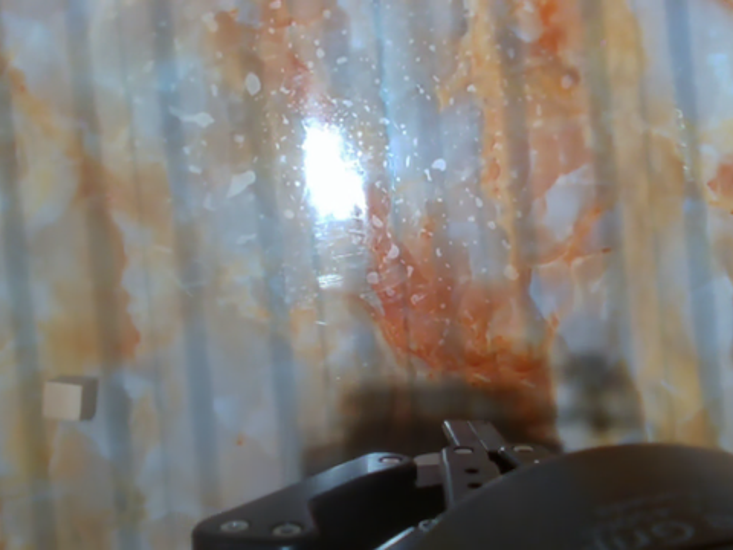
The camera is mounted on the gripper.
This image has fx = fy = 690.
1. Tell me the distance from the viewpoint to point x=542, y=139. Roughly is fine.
The camera is 37 cm from point x=542, y=139.
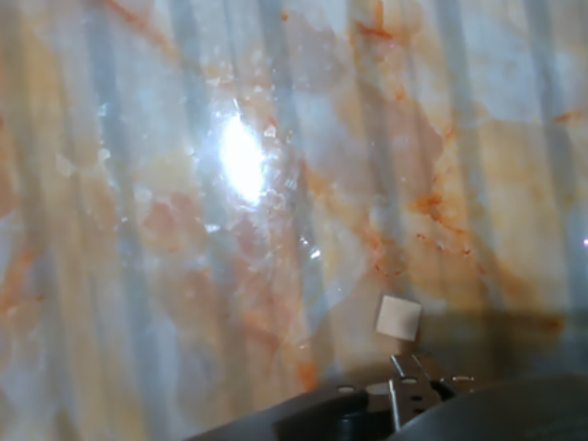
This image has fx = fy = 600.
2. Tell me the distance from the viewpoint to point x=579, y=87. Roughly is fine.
The camera is 31 cm from point x=579, y=87.
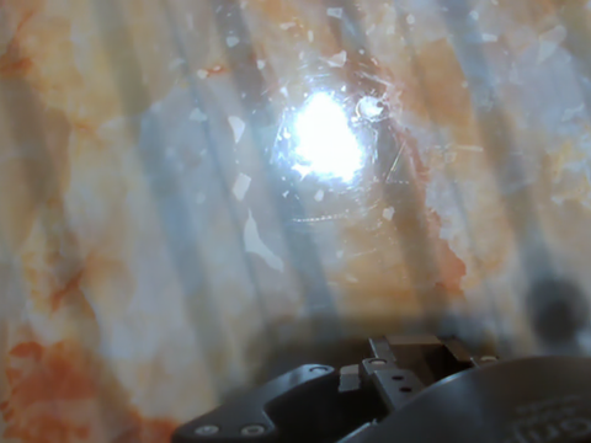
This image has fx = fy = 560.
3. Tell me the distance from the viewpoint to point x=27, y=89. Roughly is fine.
The camera is 23 cm from point x=27, y=89.
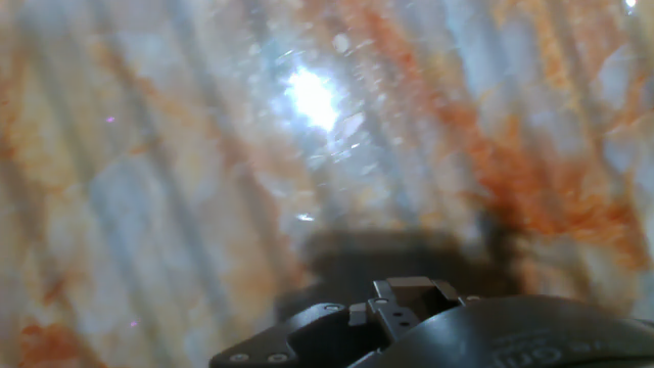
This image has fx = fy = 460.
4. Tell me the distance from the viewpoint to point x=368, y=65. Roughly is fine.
The camera is 29 cm from point x=368, y=65.
